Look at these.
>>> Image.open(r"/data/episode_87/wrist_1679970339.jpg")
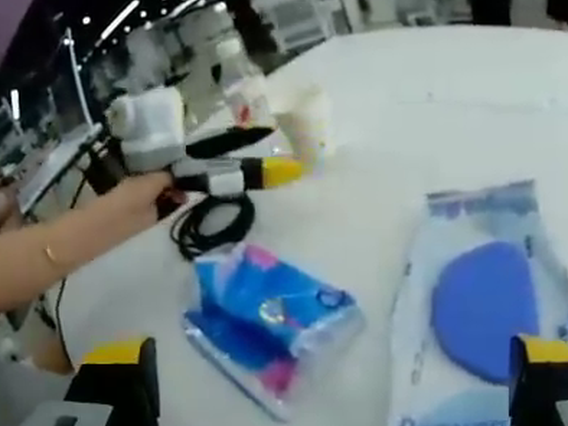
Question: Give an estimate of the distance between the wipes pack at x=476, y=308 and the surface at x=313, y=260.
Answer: approx. 5.7 inches

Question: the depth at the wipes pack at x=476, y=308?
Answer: approx. 6.2 inches

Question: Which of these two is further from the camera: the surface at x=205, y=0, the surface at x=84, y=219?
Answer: the surface at x=205, y=0

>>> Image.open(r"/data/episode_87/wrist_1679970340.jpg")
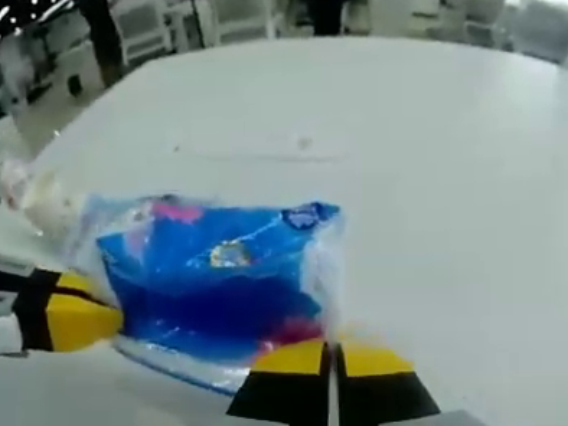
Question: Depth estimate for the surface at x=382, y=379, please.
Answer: approx. 3.2 inches

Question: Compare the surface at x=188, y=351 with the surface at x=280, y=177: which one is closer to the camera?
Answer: the surface at x=188, y=351

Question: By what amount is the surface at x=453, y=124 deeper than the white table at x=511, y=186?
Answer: approx. 4.0 inches

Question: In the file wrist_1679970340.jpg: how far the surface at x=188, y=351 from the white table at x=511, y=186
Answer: approx. 14.1 inches

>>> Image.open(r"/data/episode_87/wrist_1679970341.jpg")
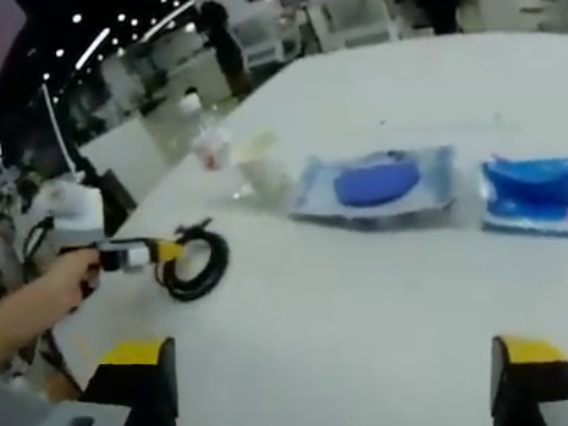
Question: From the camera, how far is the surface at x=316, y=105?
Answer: approx. 25.5 inches

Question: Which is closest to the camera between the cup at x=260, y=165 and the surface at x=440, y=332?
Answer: the surface at x=440, y=332

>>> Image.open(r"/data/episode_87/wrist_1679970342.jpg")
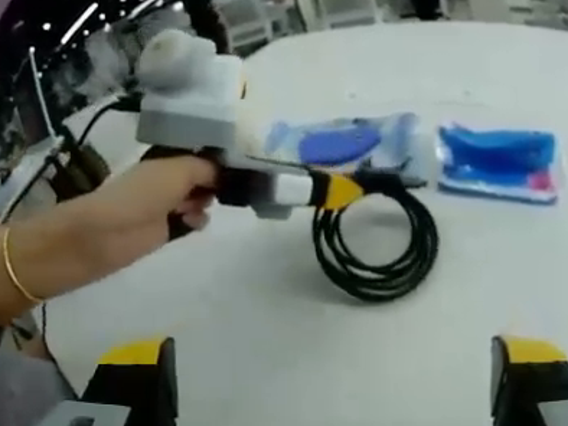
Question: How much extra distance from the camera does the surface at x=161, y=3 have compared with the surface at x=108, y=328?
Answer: approx. 150.9 inches

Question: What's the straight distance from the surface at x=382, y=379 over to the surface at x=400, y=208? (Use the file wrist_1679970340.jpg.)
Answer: approx. 9.3 inches

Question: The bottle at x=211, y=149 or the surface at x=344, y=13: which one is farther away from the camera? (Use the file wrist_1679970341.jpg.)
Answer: the surface at x=344, y=13

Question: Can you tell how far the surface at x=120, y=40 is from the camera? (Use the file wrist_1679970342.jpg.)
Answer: approx. 171.9 inches

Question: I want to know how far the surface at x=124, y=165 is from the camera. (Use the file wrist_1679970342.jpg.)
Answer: approx. 25.7 inches

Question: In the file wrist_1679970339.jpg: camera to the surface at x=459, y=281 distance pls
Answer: approx. 7.0 inches

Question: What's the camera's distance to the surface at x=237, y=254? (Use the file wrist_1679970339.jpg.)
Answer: approx. 10.8 inches

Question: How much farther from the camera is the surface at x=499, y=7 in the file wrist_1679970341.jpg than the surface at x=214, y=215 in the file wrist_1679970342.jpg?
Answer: 53.3 inches

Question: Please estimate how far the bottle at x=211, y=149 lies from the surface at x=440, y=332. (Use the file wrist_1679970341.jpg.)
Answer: approx. 14.7 inches

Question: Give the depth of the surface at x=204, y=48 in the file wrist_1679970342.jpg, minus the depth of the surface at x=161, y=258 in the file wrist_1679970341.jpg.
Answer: -8.4 inches

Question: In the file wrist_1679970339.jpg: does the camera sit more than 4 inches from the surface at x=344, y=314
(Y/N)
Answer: Y

